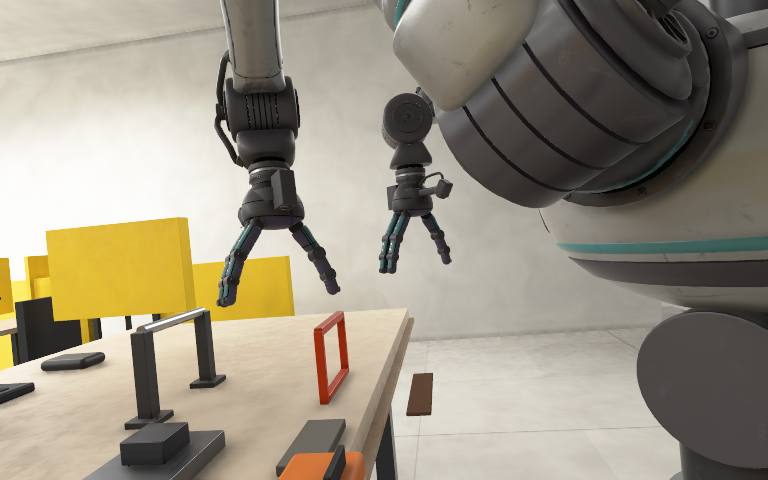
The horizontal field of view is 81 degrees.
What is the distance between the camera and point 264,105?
0.40 metres

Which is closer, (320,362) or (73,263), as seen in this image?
(320,362)

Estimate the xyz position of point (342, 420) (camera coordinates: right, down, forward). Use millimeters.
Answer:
(-63, 274, 683)

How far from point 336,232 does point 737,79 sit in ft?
13.84

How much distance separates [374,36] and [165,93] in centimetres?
218.6

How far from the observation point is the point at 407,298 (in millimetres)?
4299

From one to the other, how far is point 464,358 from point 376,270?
3.989 feet

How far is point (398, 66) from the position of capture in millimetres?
4269

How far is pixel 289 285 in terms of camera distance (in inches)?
133.13

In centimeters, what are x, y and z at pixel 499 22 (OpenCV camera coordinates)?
(4.3, -8.1, 16.7)

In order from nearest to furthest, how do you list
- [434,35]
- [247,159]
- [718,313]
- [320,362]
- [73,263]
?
[434,35], [718,313], [247,159], [320,362], [73,263]

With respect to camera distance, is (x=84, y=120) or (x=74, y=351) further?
(x=84, y=120)

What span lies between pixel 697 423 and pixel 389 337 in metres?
1.03

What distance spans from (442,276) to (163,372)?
130.85 inches

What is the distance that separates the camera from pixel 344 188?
435.4 cm

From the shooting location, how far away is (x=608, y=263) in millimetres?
278

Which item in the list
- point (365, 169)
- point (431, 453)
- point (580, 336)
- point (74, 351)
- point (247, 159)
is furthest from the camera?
point (365, 169)

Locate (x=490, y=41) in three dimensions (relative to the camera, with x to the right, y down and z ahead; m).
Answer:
(0.040, -0.075, 0.171)

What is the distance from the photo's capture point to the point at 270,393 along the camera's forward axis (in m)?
0.88

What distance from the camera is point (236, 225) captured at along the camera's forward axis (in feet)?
14.75

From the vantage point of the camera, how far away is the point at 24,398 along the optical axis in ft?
3.29

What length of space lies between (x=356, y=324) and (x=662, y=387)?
50.12 inches

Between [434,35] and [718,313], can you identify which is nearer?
[434,35]
